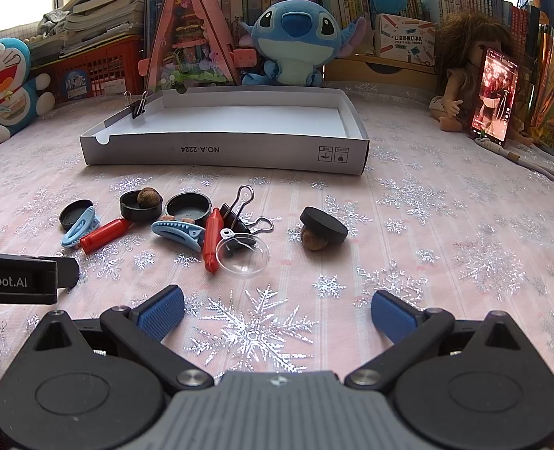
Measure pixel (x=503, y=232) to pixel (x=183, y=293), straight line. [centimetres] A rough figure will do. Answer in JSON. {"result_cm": 25}
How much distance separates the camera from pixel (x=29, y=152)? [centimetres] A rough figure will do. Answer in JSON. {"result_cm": 34}
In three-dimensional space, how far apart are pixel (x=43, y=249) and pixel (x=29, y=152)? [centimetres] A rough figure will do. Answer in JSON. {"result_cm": 30}
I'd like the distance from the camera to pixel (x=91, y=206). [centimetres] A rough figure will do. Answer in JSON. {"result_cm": 20}
